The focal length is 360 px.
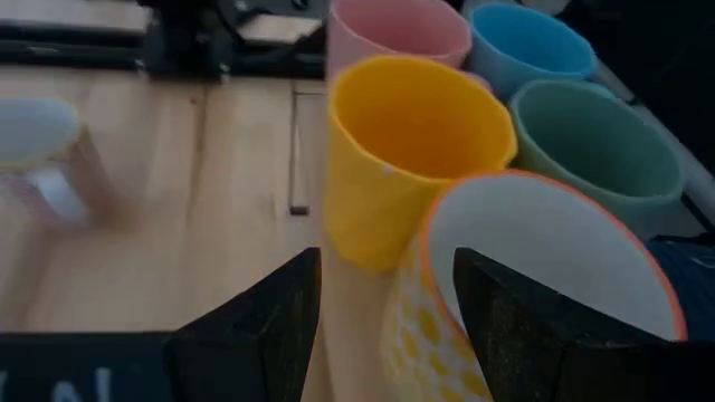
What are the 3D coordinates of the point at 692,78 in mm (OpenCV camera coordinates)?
(1865, -710, 2014)

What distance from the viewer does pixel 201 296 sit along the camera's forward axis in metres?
0.340

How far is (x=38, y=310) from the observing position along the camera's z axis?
308 mm

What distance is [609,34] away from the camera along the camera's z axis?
2444 mm

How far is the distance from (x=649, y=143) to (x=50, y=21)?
2.429 ft

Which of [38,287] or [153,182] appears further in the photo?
[153,182]

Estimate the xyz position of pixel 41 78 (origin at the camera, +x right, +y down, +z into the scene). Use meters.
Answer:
(-0.421, -0.167, 0.474)

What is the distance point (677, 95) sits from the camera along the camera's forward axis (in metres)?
2.097

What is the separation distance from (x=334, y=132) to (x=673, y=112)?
277.8 centimetres

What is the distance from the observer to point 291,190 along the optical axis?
43.4 cm

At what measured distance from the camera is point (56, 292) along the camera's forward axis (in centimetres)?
31.9

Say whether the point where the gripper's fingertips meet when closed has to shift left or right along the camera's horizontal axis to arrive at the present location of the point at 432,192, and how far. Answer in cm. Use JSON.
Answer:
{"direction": "right", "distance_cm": 2.0}

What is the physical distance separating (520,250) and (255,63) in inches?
19.90

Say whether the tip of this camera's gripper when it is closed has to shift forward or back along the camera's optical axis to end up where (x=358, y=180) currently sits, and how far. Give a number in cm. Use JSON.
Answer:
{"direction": "forward", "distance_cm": 5.3}

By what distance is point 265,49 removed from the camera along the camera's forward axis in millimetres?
571

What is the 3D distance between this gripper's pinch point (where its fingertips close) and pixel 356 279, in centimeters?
11.3

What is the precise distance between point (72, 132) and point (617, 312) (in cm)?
39.1

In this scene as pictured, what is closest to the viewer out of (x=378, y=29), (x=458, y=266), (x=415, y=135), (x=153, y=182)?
(x=458, y=266)

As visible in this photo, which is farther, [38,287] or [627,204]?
[38,287]

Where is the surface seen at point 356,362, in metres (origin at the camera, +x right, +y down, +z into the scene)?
(-0.002, 0.083, 0.190)

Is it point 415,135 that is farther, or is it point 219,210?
point 219,210

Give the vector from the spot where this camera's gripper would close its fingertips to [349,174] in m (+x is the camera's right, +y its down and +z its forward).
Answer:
(-0.015, -0.033, 0.056)

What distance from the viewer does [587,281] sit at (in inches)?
5.52

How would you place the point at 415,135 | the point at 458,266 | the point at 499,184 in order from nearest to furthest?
the point at 458,266 < the point at 499,184 < the point at 415,135

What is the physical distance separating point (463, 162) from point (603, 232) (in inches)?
3.07

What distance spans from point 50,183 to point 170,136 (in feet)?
0.599

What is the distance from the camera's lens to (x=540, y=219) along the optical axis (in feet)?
0.492
